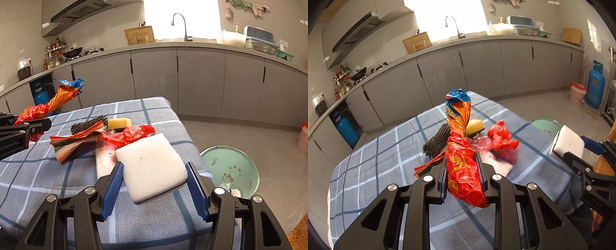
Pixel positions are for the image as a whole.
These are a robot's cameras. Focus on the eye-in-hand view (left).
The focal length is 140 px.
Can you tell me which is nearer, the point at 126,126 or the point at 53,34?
the point at 126,126

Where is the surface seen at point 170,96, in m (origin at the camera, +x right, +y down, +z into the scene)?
(0.156, -0.268, 1.271)

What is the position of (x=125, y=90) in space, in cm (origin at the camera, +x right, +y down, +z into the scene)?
(-28.3, -35.3, 135.3)

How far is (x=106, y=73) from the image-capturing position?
51.47 inches

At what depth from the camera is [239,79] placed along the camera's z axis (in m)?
0.994

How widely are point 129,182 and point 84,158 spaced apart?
229 millimetres

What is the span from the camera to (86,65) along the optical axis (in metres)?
1.303

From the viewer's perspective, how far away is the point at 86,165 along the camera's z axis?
10.40 inches

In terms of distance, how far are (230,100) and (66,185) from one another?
4.305 feet

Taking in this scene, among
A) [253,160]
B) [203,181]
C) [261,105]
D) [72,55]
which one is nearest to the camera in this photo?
[203,181]

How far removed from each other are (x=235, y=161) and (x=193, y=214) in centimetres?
35.5

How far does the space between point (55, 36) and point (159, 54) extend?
7.299ft

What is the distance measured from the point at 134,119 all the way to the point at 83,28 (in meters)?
2.178

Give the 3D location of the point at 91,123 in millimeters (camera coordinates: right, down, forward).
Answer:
(-176, -5, 357)

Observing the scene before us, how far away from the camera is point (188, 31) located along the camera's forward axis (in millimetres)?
1344

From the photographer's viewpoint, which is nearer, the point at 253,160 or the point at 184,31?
the point at 253,160

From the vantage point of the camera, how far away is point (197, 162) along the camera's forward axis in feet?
0.829

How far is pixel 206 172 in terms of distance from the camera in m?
0.228

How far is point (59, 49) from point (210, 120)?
2578mm

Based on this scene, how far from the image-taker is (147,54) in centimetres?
111.7

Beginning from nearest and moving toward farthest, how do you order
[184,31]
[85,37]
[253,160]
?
[253,160] → [184,31] → [85,37]

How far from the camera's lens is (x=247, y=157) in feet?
1.213

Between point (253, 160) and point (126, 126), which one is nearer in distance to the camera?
point (126, 126)
